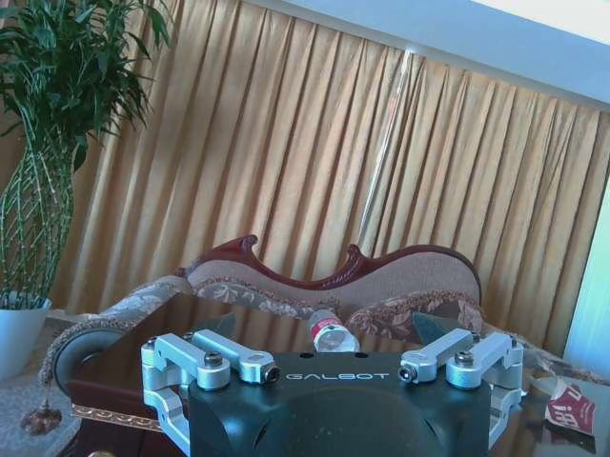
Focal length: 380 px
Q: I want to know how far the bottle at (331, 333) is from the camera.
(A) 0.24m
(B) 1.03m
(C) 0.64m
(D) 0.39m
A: C
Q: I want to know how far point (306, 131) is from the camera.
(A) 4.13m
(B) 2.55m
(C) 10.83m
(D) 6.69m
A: B
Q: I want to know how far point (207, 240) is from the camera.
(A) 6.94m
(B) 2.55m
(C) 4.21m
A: B
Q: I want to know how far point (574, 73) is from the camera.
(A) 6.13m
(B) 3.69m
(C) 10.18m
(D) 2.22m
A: D
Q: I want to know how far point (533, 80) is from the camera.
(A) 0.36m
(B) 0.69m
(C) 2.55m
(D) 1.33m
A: C
